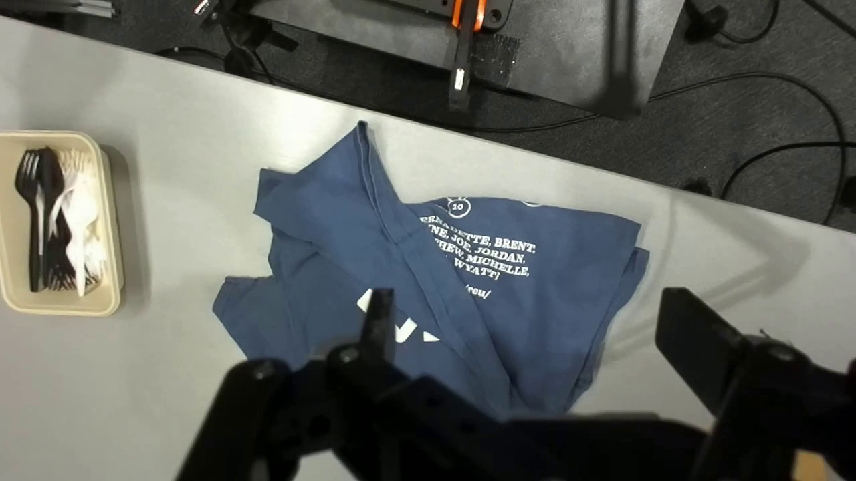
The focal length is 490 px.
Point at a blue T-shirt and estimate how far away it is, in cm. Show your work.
Pixel: (401, 267)
Opposite edges: (270, 226), (604, 343)
Span in the image = √((604 - 270)² + (343 - 226)²) = 354 px
Real span ≈ 42.8 cm
Depth = focal length × real span / span in the image = 490 × 42.8 / 354 = 59.2 cm
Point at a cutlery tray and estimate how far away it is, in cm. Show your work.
Pixel: (61, 302)
Opposite edges: (62, 131), (62, 314)
Span in the image = 314 - 131 = 183 px
Real span ≈ 22.6 cm
Depth = focal length × real span / span in the image = 490 × 22.6 / 183 = 60.5 cm
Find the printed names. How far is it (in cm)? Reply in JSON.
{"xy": [485, 252], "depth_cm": 57.3}
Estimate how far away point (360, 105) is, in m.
1.28
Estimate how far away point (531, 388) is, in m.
0.60
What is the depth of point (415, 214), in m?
0.56
